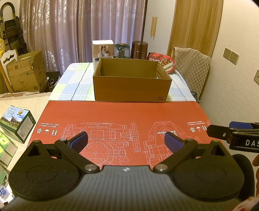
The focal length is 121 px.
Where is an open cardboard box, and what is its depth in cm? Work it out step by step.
Pixel: (131, 87)
Edge pixels: (92, 79), (171, 80)
Apparent size = sqrt((171 - 92)^2 + (80 - 79)^2) = 79 px
True size: about 32.9 cm
Distance = focal length * true size / apparent size = 121 * 32.9 / 79 = 50.4 cm
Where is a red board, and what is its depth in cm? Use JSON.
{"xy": [123, 112], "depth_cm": 50.2}
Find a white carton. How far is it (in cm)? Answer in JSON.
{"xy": [102, 49], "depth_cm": 68.0}
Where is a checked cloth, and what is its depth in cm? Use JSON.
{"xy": [76, 84], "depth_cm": 62.4}
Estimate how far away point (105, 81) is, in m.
0.472
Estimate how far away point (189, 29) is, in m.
0.727
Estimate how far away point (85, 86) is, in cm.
61.7
